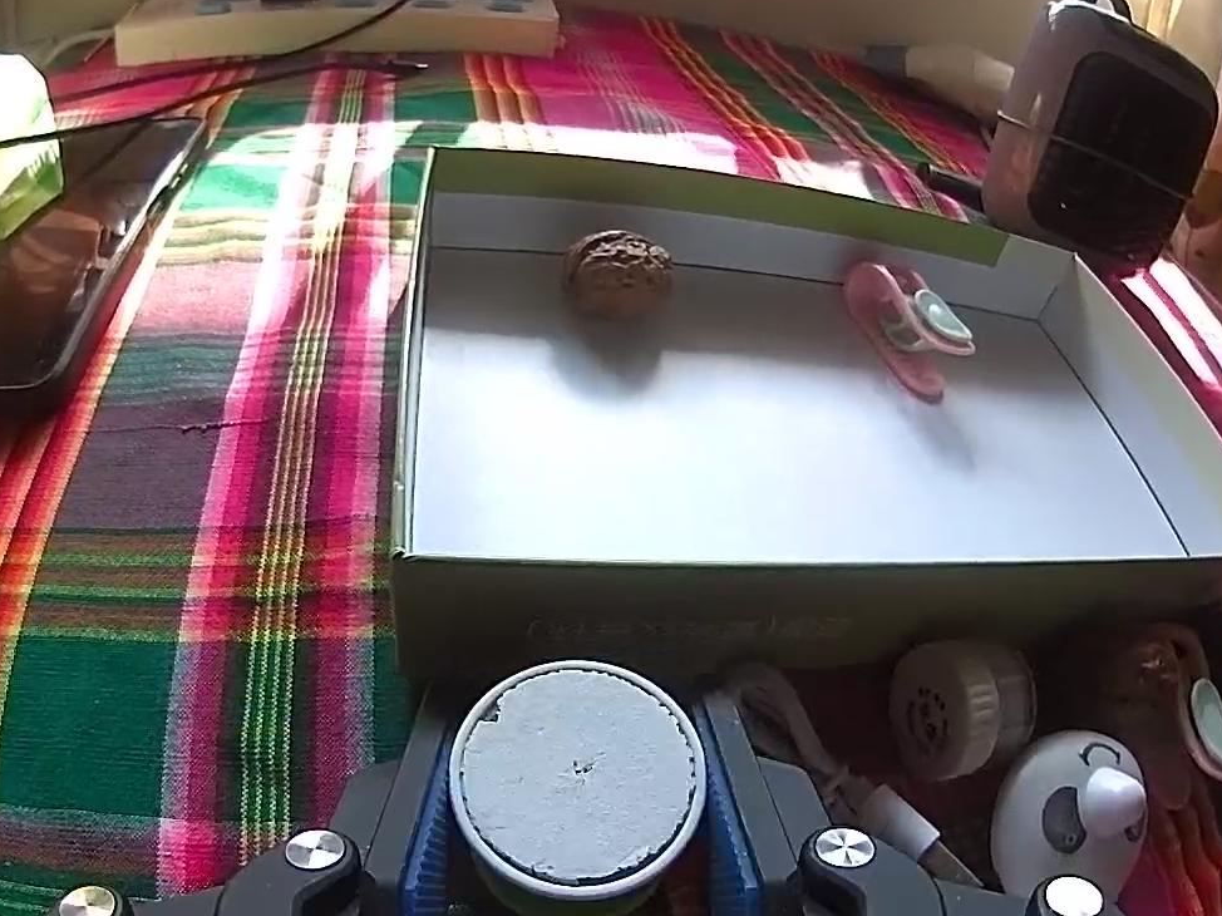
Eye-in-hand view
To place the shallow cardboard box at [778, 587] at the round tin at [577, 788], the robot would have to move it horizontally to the left in the image.
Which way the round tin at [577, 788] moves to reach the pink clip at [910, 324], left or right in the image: right.
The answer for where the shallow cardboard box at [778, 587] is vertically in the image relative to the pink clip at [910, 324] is down.
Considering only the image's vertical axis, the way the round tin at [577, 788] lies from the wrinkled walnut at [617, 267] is down.
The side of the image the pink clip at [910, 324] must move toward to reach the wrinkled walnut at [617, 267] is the left.
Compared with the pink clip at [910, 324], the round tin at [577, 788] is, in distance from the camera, closer.
